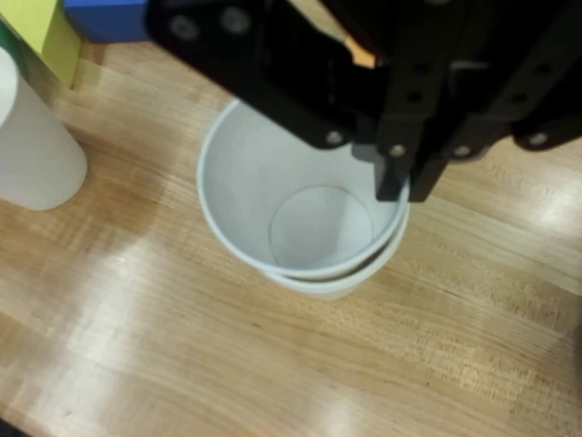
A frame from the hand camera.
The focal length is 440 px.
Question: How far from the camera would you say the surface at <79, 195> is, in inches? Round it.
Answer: About 14in.

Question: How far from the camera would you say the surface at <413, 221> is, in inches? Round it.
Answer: About 12in.

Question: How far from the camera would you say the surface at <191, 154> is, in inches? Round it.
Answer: About 14in.

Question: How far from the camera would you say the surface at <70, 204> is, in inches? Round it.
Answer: About 13in.

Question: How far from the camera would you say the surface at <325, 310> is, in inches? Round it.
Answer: About 12in.

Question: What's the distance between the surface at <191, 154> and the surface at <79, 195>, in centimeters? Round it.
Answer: About 9cm.

